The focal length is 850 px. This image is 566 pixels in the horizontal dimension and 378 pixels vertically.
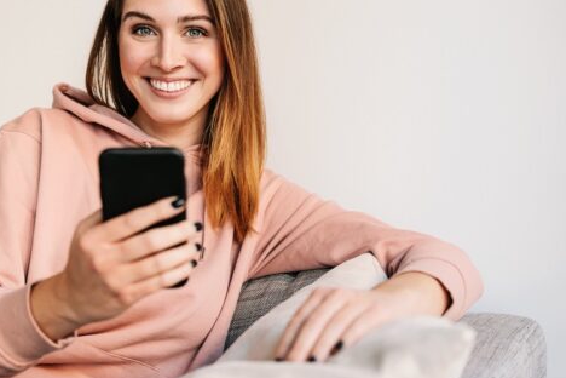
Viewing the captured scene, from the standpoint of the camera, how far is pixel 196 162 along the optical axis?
139cm

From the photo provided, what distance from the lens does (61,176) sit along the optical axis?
1.23 meters

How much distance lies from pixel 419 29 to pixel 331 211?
0.43 metres

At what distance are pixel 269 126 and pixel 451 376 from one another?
1.02 meters

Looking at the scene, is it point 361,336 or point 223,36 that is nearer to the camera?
point 361,336

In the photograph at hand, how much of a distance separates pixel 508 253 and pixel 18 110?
3.93 ft

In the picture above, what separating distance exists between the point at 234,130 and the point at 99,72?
0.89 feet

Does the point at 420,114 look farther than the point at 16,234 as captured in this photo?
Yes

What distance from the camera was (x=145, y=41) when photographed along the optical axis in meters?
1.34

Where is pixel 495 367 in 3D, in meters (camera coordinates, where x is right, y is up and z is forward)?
(0.26, -0.22, 1.07)

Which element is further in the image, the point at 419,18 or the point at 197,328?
the point at 419,18

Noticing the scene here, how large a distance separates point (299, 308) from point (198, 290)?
323 mm

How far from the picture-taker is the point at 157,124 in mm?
1414

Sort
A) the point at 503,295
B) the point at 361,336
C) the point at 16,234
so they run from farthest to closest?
the point at 503,295 > the point at 16,234 > the point at 361,336

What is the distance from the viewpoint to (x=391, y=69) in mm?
1619

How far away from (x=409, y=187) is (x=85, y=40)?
2.82ft

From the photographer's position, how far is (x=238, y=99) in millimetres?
1375

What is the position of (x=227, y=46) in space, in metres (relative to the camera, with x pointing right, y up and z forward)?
(-0.09, 0.22, 1.34)

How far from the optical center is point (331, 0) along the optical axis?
1679mm

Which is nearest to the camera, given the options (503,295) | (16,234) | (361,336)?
(361,336)

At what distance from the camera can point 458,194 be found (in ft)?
5.16

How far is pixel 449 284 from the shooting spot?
1138 mm

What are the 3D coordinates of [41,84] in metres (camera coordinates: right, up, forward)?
(-0.58, 0.25, 2.02)
